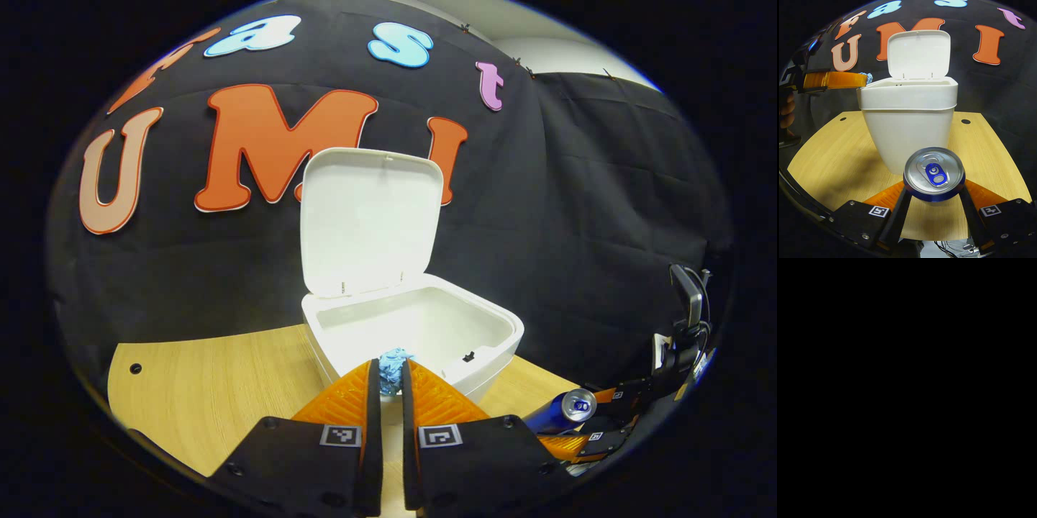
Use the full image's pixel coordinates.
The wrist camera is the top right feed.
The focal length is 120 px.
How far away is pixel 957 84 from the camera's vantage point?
16.3cm

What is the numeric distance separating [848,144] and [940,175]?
1.706 feet

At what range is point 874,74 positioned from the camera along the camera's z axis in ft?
1.970

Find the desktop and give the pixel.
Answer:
(829, 164)

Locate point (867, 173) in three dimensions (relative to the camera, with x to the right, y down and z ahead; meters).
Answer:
(-0.147, 0.168, 0.349)

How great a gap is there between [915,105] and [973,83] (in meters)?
0.521

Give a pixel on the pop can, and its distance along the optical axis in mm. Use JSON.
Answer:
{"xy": [933, 173], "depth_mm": 99}

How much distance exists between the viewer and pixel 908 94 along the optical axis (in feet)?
0.576

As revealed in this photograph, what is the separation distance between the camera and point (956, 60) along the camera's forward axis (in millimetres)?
437

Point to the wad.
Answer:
(867, 77)

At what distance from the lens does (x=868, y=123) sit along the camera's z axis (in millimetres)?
246

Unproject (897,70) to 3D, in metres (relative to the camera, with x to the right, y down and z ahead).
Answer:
(-0.045, -0.214, 0.330)

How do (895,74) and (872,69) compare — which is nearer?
(895,74)

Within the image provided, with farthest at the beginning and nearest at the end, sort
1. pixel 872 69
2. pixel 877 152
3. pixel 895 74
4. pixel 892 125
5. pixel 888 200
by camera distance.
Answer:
pixel 872 69 > pixel 877 152 > pixel 895 74 > pixel 892 125 > pixel 888 200

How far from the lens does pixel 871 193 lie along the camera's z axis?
28.0cm

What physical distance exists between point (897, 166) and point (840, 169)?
0.256m

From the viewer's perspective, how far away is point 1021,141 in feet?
1.551

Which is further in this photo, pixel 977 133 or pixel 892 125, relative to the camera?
pixel 977 133

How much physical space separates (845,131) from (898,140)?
0.513m

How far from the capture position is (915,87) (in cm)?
16.6
